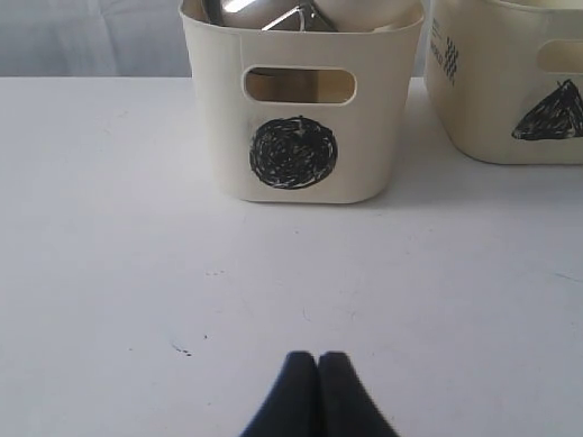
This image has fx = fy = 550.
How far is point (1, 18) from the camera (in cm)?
69.4
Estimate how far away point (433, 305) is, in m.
0.36
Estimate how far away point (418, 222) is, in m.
0.44
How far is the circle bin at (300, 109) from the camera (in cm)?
40.2
